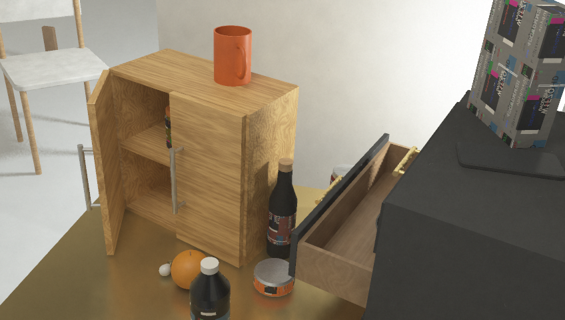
Quick one: the bottle at (210,293) or the mug at (232,55), which is farther out from the camera?
the mug
Quick one: the spot at (125,161) or the spot at (305,295), which is farther out from the camera?
the spot at (125,161)
Estimate the distance from the camera to the can at (273,277). I need it in centimeters.
107.3 cm
